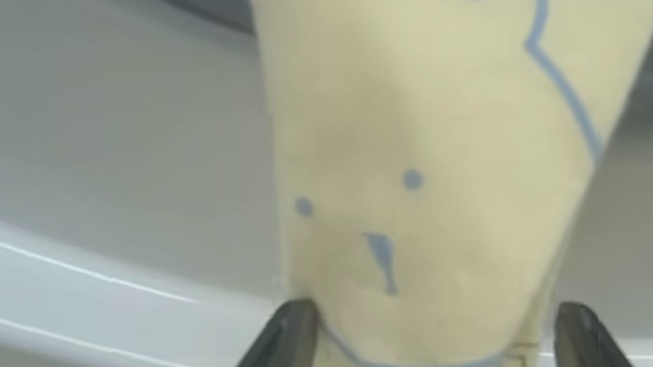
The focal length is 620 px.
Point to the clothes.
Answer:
(438, 108)

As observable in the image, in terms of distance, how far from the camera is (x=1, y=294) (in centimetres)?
13.2

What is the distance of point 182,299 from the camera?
140mm

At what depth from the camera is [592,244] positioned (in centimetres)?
11.5

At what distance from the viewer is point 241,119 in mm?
105

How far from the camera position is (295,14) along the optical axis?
84mm
